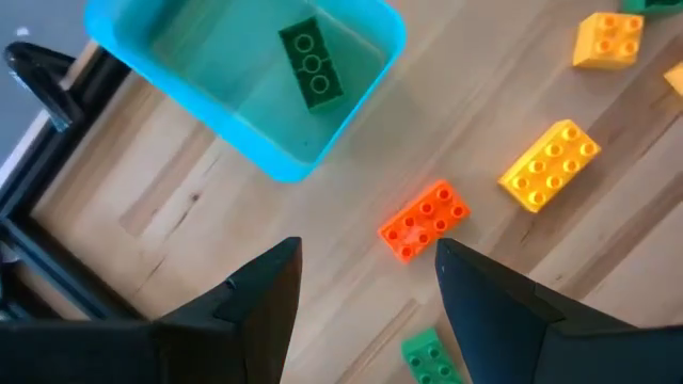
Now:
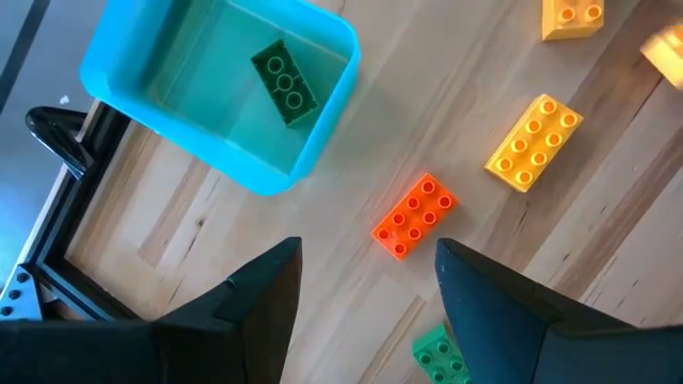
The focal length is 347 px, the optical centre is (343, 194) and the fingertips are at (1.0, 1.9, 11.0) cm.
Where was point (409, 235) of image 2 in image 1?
[418, 239]
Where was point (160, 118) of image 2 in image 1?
[165, 75]
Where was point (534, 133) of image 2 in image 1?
[553, 157]
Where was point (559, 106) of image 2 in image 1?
[582, 134]
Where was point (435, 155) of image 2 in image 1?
[452, 162]
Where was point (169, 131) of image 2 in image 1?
[173, 91]
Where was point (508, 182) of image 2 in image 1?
[520, 201]
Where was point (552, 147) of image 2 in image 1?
[568, 173]
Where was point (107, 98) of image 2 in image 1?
[112, 46]
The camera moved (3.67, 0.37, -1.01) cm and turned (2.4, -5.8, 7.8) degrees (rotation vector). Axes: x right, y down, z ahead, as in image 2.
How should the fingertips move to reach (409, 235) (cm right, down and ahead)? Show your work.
In image 1: (418, 239)
Lens distortion: small
With the camera's turn undone = (418, 239) rotated by (-2.4, 5.8, -7.8) degrees = (463, 242)
Parallax in x = 463 − 409 = 54 px
Pixels from centre = 463 − 343 = 120 px
Depth = (focal length × move right − pixels from centre × move ahead) / parallax = (347 × 3.67 − 120 × (-1.01)) / 54 = (1273.49 − (-121.2)) / 54 = 1394.69 / 54 = 25.8 cm
Right of the camera = (x − centre x) × depth / focal length = (409 − 343) × 25.8 / 347 = 4.9 cm
Down from the camera = (y − centre y) × depth / focal length = (235 − 194) × 25.8 / 347 = 3.0 cm
From the fingertips = (right, down, depth) − fingertips = (4.9, 3.0, 25.8) − (1.0, 1.9, 11.0) = (3.9, 1.1, 14.8) cm
Between the fingers? no
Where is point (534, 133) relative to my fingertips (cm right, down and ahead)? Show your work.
In image 1: (553, 157)
Lens distortion: small
With the camera's turn undone = (553, 157) rotated by (-2.4, 5.8, -7.8) degrees = (596, 137)
Parallax in x = 596 − 534 = 62 px
Pixels from centre = 596 − 343 = 253 px
Depth = (focal length × move right − pixels from centre × move ahead) / parallax = (347 × 3.67 − 253 × (-1.01)) / 62 = (1273.49 − (-255.53)) / 62 = 1529.02 / 62 = 24.7 cm
Right of the camera = (x − centre x) × depth / focal length = (534 − 343) × 24.7 / 347 = 13.6 cm
Down from the camera = (y − centre y) × depth / focal length = (133 − 194) × 24.7 / 347 = -4.3 cm
From the fingertips = (right, down, depth) − fingertips = (13.6, -4.3, 24.7) − (1.0, 1.9, 11.0) = (12.6, -6.2, 13.7) cm
Between the fingers? no
